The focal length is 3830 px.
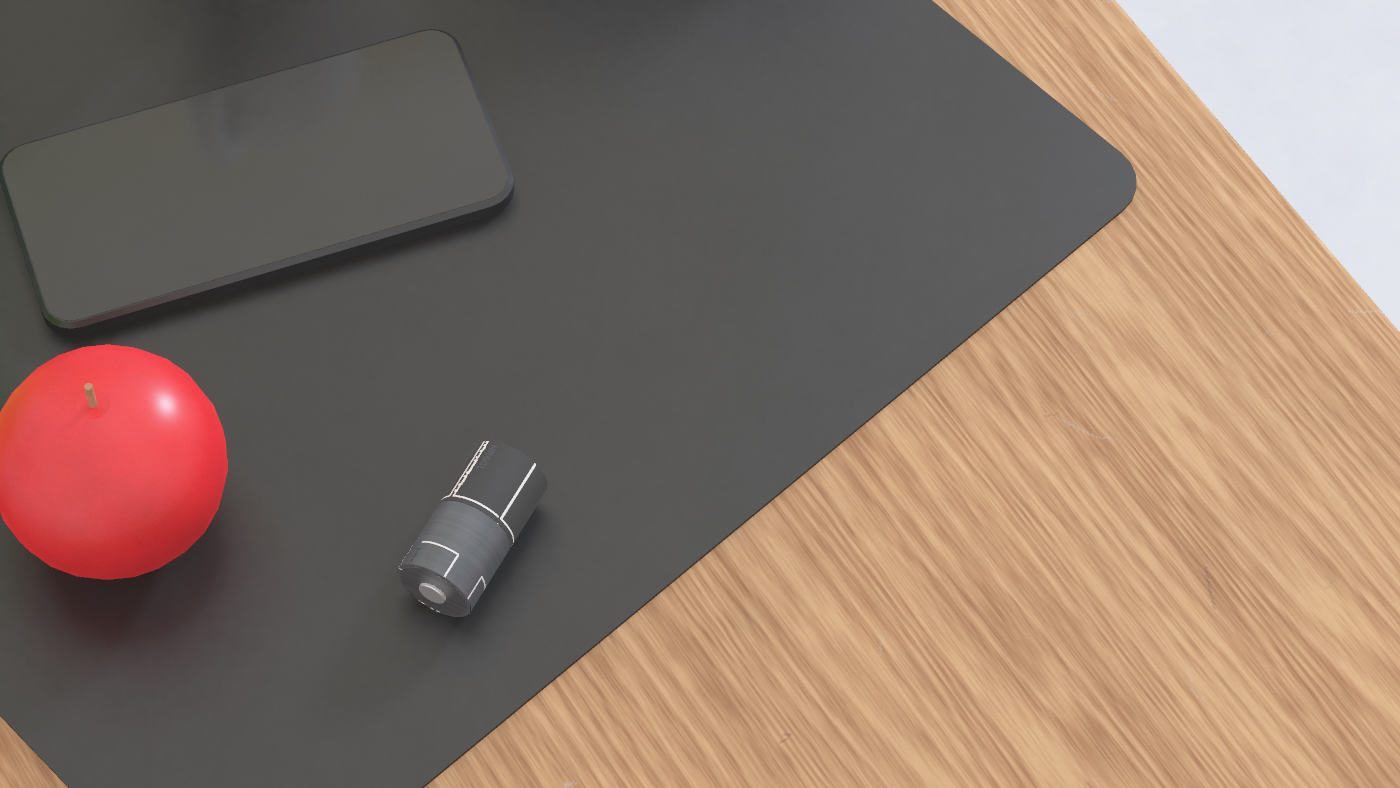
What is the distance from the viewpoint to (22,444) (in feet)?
3.773

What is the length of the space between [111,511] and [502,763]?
140mm

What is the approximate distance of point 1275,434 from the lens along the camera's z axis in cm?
122.0

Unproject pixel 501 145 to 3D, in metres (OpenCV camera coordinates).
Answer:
(-0.066, -0.083, 1.281)

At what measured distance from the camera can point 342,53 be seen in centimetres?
129.3

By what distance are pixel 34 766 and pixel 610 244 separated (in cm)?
25.6

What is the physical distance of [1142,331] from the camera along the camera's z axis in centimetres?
124.1

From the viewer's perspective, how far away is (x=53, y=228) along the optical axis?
1255mm

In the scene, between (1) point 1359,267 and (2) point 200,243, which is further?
(1) point 1359,267

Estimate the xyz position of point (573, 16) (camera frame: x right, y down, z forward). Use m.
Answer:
(-0.043, -0.129, 1.310)

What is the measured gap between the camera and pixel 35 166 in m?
1.268

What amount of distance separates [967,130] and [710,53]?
0.092 m

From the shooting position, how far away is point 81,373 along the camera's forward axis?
1157mm

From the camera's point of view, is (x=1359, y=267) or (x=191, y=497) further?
(x=1359, y=267)

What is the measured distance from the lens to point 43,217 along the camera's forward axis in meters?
1.257

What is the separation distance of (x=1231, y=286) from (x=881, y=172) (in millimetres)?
122

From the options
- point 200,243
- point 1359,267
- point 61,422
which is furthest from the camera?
point 1359,267

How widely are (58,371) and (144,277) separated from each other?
9.0cm

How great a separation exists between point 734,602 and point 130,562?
18.6 centimetres

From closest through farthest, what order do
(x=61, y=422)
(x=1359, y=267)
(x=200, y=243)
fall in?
(x=61, y=422) → (x=200, y=243) → (x=1359, y=267)

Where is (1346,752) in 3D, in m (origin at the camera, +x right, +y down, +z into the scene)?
(0.196, 0.108, 1.159)

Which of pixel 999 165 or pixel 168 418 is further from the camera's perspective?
pixel 999 165

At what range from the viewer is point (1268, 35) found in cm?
247.4
